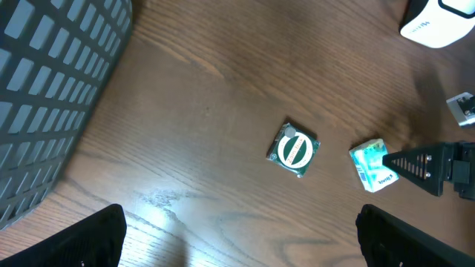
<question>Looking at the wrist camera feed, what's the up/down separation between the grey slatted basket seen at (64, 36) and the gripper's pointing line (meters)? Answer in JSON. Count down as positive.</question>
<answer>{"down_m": -0.057}</answer>
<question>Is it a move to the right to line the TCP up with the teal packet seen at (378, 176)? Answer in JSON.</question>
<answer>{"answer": true}</answer>
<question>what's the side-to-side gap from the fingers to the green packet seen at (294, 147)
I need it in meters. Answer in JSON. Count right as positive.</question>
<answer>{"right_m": 0.085}</answer>
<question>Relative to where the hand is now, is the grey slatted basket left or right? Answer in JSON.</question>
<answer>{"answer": "left"}</answer>
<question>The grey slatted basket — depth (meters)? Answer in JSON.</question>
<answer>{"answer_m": 0.210}</answer>
